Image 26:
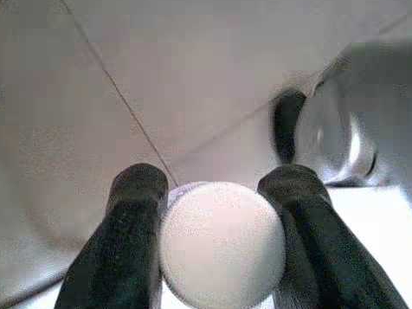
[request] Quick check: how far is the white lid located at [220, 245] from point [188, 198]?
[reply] ~1.3 cm.
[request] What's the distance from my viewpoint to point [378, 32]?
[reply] ~57.5 cm.
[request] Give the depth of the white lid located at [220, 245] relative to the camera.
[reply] ~7.7 cm.
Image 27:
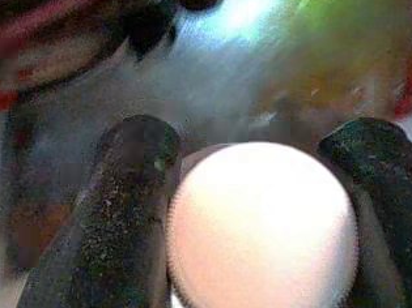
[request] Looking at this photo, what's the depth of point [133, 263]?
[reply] ~6.3 cm.
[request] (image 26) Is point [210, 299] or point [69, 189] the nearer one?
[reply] Point [210, 299].
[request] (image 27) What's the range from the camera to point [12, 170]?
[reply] ~35.9 cm.
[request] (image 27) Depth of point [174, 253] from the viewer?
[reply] ~7.6 cm.
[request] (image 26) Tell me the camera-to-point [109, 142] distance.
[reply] ~61.9 cm.
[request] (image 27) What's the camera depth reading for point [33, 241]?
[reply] ~30.5 cm.
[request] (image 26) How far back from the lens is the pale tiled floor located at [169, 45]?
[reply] ~60.0 cm.
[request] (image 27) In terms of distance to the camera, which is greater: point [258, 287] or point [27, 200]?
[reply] Point [27, 200].
